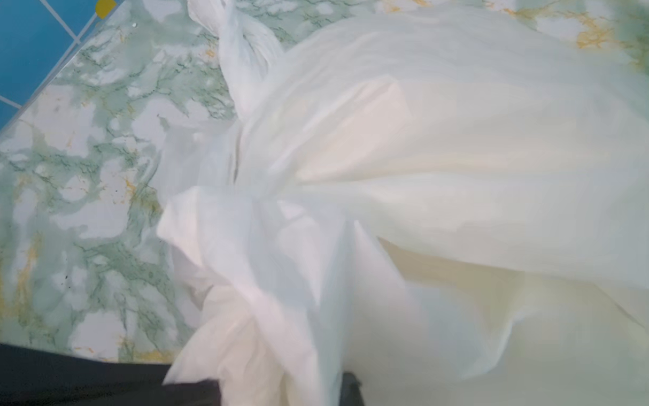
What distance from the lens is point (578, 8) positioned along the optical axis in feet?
0.874

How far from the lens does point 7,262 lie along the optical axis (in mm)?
335

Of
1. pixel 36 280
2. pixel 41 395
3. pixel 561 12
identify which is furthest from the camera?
pixel 36 280

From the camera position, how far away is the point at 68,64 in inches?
15.89

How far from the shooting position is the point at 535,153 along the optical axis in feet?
0.340

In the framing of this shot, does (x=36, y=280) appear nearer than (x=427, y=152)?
No

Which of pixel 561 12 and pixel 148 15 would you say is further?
pixel 148 15

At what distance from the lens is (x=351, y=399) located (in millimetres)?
81

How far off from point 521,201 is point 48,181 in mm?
413

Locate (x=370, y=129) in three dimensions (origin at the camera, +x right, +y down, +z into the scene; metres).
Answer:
(0.016, -0.023, 0.117)

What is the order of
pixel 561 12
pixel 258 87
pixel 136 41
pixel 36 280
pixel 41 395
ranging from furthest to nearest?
pixel 136 41 > pixel 36 280 > pixel 561 12 > pixel 258 87 > pixel 41 395

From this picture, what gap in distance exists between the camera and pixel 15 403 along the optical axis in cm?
9.6

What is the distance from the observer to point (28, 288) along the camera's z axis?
1.050ft

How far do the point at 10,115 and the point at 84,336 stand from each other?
1.111ft

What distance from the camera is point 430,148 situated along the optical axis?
113mm

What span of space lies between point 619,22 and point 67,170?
0.487 meters

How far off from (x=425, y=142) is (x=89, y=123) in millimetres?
374

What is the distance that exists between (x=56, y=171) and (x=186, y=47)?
0.172 meters

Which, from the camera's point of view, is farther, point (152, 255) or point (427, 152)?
point (152, 255)

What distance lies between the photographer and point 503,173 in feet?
0.343

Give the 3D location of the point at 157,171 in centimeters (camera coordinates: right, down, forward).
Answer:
(-14.8, -2.7, 32.4)

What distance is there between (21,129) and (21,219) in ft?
0.344

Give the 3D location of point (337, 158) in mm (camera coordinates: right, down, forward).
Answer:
(5, -14, 115)
